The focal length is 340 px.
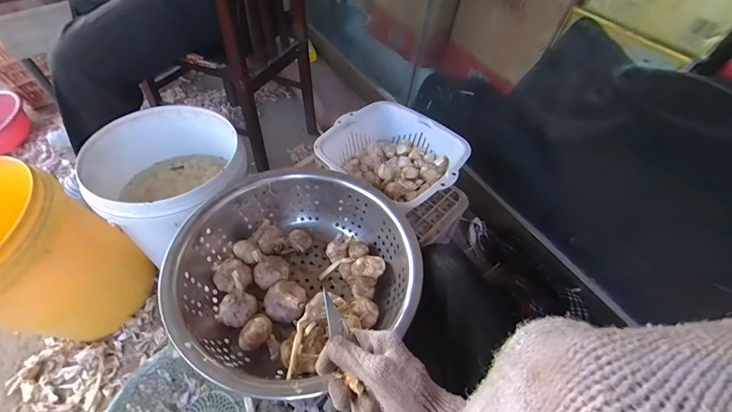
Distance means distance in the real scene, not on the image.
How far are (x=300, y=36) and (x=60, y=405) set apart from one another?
1172 mm

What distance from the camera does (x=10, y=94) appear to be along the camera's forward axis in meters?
1.402

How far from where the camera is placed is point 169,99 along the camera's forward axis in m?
1.436

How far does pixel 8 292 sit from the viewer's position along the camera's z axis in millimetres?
607

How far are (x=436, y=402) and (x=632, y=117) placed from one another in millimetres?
920

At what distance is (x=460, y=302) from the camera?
473mm

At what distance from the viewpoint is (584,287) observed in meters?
0.755

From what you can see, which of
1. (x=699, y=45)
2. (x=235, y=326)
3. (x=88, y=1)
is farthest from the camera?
(x=88, y=1)

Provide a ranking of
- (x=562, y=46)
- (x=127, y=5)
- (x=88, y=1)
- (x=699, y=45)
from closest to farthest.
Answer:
1. (x=699, y=45)
2. (x=127, y=5)
3. (x=562, y=46)
4. (x=88, y=1)

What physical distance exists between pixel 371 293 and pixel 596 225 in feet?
1.716

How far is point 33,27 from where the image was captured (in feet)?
3.552

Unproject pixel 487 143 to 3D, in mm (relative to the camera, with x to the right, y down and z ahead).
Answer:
(288, -149, 811)

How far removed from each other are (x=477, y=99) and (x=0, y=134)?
1.875 metres

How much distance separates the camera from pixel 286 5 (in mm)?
1045

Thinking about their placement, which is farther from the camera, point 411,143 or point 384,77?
point 384,77

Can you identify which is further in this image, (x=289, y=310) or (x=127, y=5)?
(x=127, y=5)

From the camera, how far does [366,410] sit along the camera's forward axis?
1.023 feet

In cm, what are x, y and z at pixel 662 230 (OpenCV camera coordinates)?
(55.7, 4.7, 64.8)

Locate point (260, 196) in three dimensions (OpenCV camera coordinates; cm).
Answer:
(-19.3, -1.6, 60.2)

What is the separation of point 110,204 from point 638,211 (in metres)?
0.989

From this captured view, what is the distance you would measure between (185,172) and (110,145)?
17.9cm

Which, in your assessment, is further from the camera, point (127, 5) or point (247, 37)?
point (247, 37)

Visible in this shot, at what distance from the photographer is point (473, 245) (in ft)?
2.989
